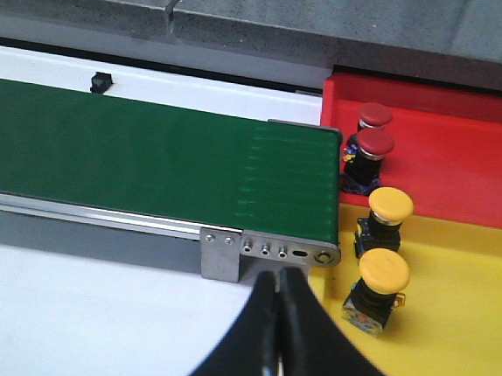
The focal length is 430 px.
The distance of the red tray at column 475, row 156 from the yellow tray at column 473, row 339 is about 259 mm.
In reality, the yellow button at column 383, row 270 is 36 mm wide.
The physical width of the red button at column 373, row 113 comes out to 35 mm.
A string stretched from the red button at column 373, row 113 to the yellow button at column 383, row 270 would measure 202 mm.
Seen from the camera, of the red tray at column 475, row 156 and the yellow tray at column 473, row 339 the further one is the red tray.
